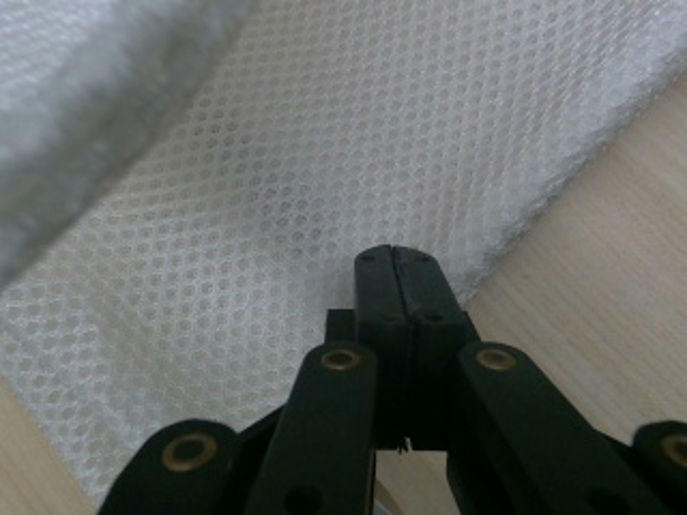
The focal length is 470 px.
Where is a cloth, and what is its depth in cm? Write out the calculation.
Pixel: (391, 123)
Opposite edges: (223, 59), (467, 295)
Apparent size = √((467 - 223)² + (295 - 59)²) = 339 px
Real size ≈ 8.0 cm
Distance = focal length × real size / apparent size = 470 × 8.0 / 339 = 11.1 cm
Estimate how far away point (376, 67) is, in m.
0.10
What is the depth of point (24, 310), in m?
0.11
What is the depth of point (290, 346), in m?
0.10
